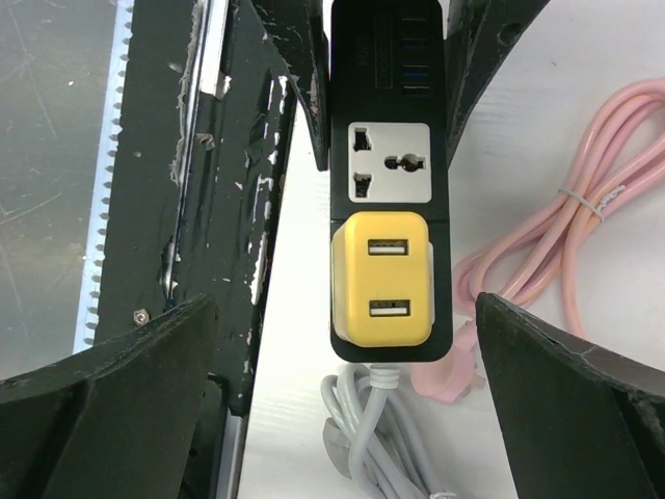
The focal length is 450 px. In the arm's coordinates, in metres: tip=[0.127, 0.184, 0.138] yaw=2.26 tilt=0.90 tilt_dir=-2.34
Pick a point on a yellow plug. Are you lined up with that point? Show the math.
Yellow plug: pixel (382, 286)
Spot straight below the gripper: (344, 301)
Gap right in the picture ~ 0.014 m
Gap up in the picture ~ 0.007 m
Picture right, in the arm's axes = (cos(yaw), sin(yaw)) = (cos(2.26), sin(2.26)) = (-0.636, 0.772)
Picture up, in the arm's axes = (-sin(yaw), cos(yaw)) = (-0.772, -0.636)
Move = gap right * picture right + gap up * picture up = 0.014 * (-0.636, 0.772) + 0.007 * (-0.772, -0.636) = (-0.014, 0.006) m
Target = tip + move = (0.127, 0.184) + (-0.014, 0.006) = (0.113, 0.190) m
Distance to move = sqrt((-0.014)**2 + 0.006**2) = 0.015 m
Lined up (within 0.02 m)? 0.015 < 0.02, so yes
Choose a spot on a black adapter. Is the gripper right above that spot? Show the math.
Black adapter: pixel (389, 182)
Spot straight below the gripper: (344, 301)
Gap right in the picture ~ 0.013 m
Gap up in the picture ~ 0.045 m
Picture right, in the arm's axes = (cos(yaw), sin(yaw)) = (cos(2.26), sin(2.26)) = (-0.636, 0.772)
Picture up, in the arm's axes = (-sin(yaw), cos(yaw)) = (-0.772, -0.636)
Move = gap right * picture right + gap up * picture up = 0.013 * (-0.636, 0.772) + 0.045 * (-0.772, -0.636) = (-0.043, -0.019) m
Target = tip + move = (0.127, 0.184) + (-0.043, -0.019) = (0.084, 0.165) m
Distance to move = sqrt((-0.043)**2 + (-0.019)**2) = 0.047 m
Lined up (within 0.02 m)? 0.047 >= 0.02, so no
